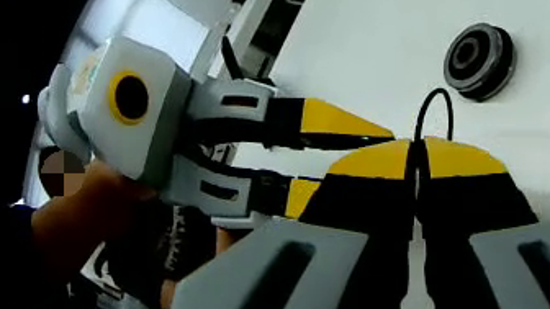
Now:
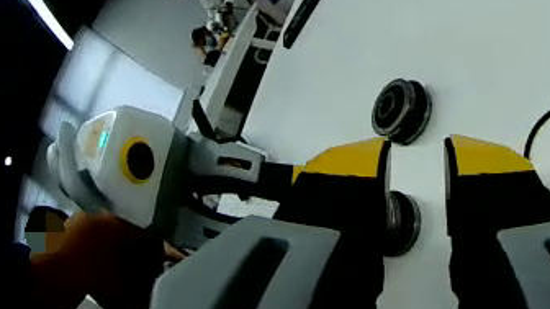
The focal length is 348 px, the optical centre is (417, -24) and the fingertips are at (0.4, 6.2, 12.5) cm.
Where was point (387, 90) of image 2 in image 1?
[466, 36]
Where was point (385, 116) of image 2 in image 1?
[464, 66]
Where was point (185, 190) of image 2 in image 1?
[187, 138]
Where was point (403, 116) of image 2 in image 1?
[488, 67]
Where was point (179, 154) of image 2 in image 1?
[180, 95]
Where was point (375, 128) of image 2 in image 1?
[448, 79]
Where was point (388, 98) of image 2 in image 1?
[469, 45]
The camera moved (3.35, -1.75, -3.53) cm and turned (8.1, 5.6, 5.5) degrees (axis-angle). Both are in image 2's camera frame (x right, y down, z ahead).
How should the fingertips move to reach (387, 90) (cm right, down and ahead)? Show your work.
Same point in image 1: (466, 36)
Lens distortion: small
Without the rotation = (466, 36) rotated by (-8.1, -5.6, -5.5) degrees = (441, 84)
Disparity in x = 441 − 387 = 54 px
Pixels from centre = 441 − 417 = 24 px
Depth = (focal length × move right − pixels from centre × move ahead) ÷ disparity = (348 × 3.35 − 24 × (-3.53)) ÷ 54 = (1165.8 − (-84.72)) ÷ 54 = 1250.52 ÷ 54 = 23.2 cm
Right of the camera ≈ -2.1 cm
Down from the camera ≈ 7.9 cm
From the fingertips = (right, down, depth) − fingertips = (-2.1, 7.9, 23.2) − (0.4, 6.2, 12.5) = (-2.5, 1.7, 10.7) cm
Between the fingers? no
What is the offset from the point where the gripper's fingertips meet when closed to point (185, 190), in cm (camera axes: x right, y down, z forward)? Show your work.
Same point in image 1: (187, 138)
Lens distortion: too large to triangulate
Depth by eye ≈ 15.3 cm
Right of the camera ≈ -14.8 cm
Down from the camera ≈ 13.7 cm
From the fingertips = (right, down, depth) − fingertips = (-14.8, 13.7, 15.3) − (0.4, 6.2, 12.5) = (-15.2, 7.5, 2.8) cm
Between the fingers? no
